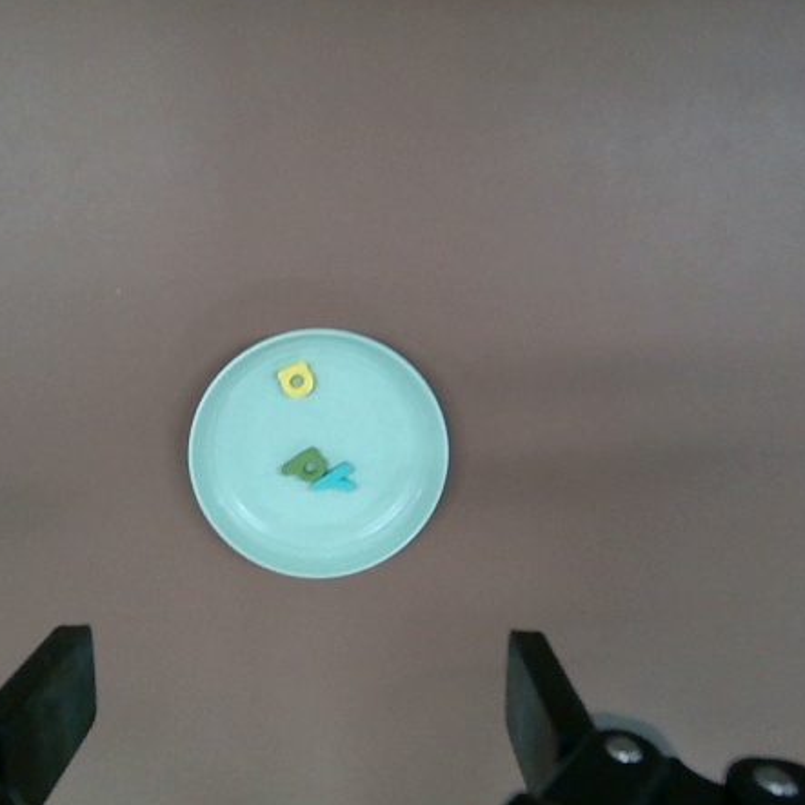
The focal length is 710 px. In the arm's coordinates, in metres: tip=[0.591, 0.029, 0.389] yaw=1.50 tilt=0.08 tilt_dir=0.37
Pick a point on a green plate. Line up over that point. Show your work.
Green plate: at (395, 407)
Where the gripper would land: (317, 374)
Gap right in the picture ≈ 0.060 m
Gap up in the picture ≈ -0.028 m
Picture right, in the arm's axes = (cos(yaw), sin(yaw)) = (cos(1.50), sin(1.50)) = (0.071, 0.997)
Picture up, in the arm's axes = (-sin(yaw), cos(yaw)) = (-0.997, 0.071)
Move = gap right × picture right + gap up × picture up = 0.060 × (0.071, 0.997) + (-0.028) × (-0.997, 0.071) = (0.032, 0.058) m
Goal = tip + move = (0.591, 0.029) + (0.032, 0.058) = (0.623, 0.087) m
Distance to move = √(0.032² + 0.058²) = 0.066 m
Lined up before the move (within 0.02 m)? 0.066 ≥ 0.02, so no
